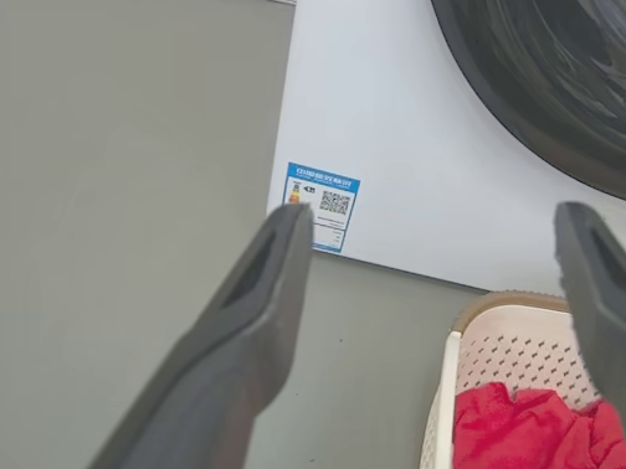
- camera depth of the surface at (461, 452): 21.6 in
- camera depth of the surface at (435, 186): 21.6 in
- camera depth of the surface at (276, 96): 32.7 in
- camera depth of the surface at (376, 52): 18.1 in
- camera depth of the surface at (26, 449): 21.3 in
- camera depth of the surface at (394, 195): 22.5 in
